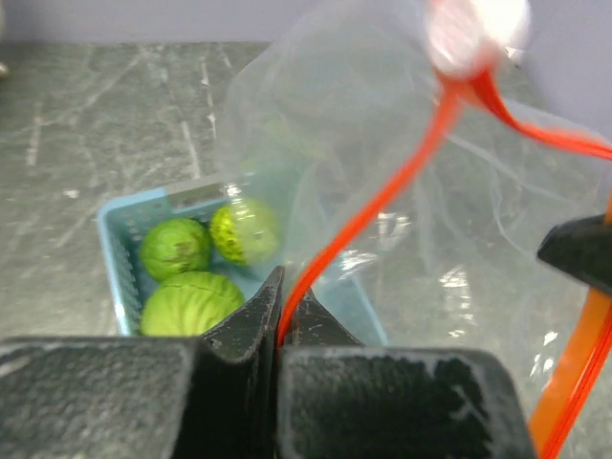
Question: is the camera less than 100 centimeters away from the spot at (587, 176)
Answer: yes

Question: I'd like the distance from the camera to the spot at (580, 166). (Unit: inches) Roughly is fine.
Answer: approx. 24 inches

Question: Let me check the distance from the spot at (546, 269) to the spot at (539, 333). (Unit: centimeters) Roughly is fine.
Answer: approx. 10 centimeters

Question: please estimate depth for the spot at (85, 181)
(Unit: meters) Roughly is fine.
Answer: approx. 0.45 meters

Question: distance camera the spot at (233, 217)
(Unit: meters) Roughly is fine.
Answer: approx. 0.39 meters

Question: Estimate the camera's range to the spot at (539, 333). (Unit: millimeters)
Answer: approx. 465 millimeters

